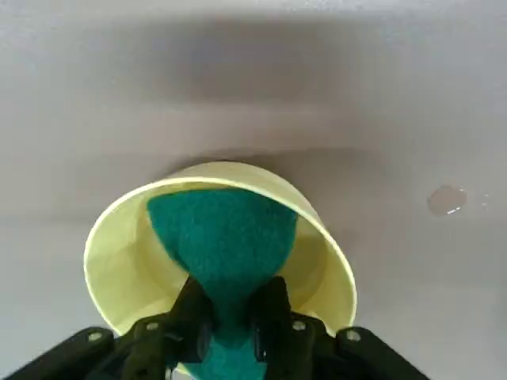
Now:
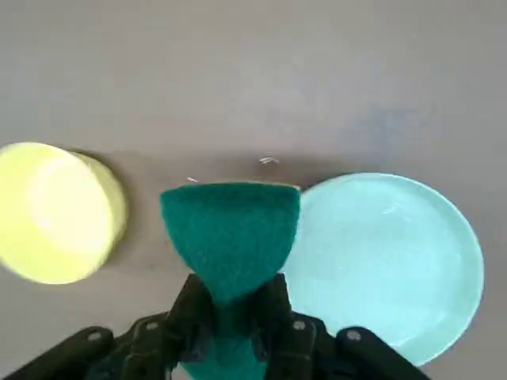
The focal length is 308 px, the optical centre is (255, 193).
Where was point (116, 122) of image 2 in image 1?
[301, 88]
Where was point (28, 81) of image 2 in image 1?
[102, 13]
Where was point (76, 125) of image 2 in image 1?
[214, 101]
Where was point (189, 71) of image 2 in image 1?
out of view
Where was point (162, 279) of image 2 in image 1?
hidden
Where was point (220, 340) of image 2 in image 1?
moved
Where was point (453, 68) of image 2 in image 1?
out of view
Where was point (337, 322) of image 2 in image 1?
out of view
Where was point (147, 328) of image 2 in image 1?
on the gripper
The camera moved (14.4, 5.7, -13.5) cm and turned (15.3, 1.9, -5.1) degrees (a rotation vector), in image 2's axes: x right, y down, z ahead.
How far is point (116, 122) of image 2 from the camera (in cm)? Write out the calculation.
In image 1: (301, 88)
Lens distortion: small
Corrected for the turn = (301, 88) rotated by (-15.3, -1.9, 5.1) degrees = (294, 178)
Disparity in x = 294 - 116 = 178 px
Pixels from centre = 294 - 255 = 39 px
Depth = (focal length * move right - pixels from centre * move ahead) / disparity = (308 * 14.4 - 39 * (-13.5)) / 178 = (4435.2 - (-526.5)) / 178 = 4961.7 / 178 = 27.9 cm
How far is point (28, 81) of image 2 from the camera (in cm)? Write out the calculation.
In image 1: (102, 13)
Lens distortion: small
Corrected for the turn = (102, 13) rotated by (-15.3, -1.9, 5.1) degrees = (119, 97)
Disparity in x = 119 - 28 = 91 px
Pixels from centre = 119 - 255 = -136 px
Depth = (focal length * move right - pixels from centre * move ahead) / disparity = (308 * 14.4 - (-136) * (-13.5)) / 91 = (4435.2 - 1836) / 91 = 2599.2 / 91 = 28.6 cm
